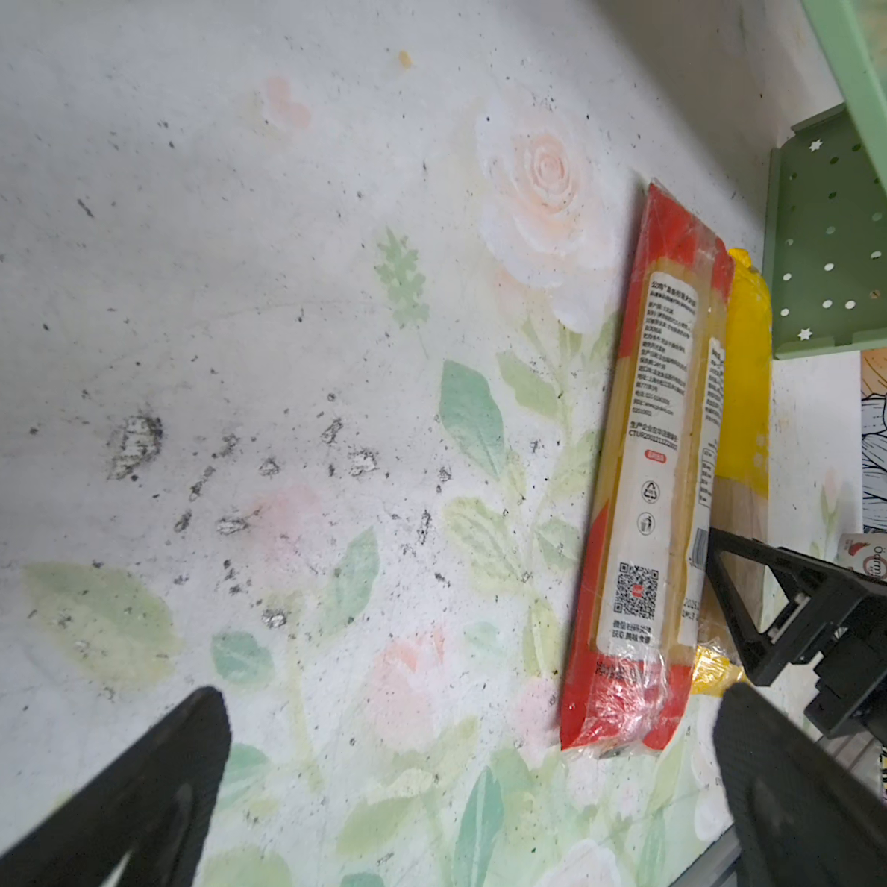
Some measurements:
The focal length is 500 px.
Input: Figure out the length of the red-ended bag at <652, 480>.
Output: 10.8 inches.
